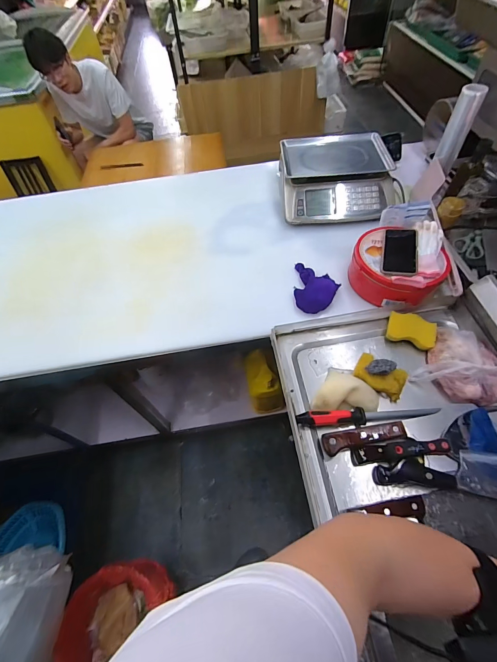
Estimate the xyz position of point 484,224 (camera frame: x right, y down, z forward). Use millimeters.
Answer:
(717, -324, 932)

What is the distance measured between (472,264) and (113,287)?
1043mm

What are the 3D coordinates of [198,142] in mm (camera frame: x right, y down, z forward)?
(-310, -1166, 1897)

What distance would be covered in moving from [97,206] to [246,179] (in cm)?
59.3

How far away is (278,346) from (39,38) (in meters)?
1.98

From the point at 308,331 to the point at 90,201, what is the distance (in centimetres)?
100.9

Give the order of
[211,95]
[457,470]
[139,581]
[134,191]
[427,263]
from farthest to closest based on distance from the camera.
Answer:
[211,95] > [134,191] > [139,581] > [427,263] > [457,470]

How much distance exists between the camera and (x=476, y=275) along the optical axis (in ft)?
2.64

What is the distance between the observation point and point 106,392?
1325 mm

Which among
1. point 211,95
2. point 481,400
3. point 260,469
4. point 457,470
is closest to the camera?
point 457,470

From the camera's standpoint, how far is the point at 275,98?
207.5 cm

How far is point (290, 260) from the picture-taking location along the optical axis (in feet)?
3.04

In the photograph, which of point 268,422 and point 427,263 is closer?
point 427,263

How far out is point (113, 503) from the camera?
1.34 metres

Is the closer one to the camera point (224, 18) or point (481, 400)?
point (481, 400)

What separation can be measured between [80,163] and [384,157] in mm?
1960

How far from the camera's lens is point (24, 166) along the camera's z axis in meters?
1.97

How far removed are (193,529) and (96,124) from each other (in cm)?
240.3

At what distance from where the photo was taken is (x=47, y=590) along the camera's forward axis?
2.449ft

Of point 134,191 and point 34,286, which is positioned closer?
point 34,286

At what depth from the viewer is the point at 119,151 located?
1.79 m

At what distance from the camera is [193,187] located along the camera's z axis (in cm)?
125.7

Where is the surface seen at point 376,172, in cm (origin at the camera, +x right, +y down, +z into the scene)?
(40.1, -49.9, 96.4)
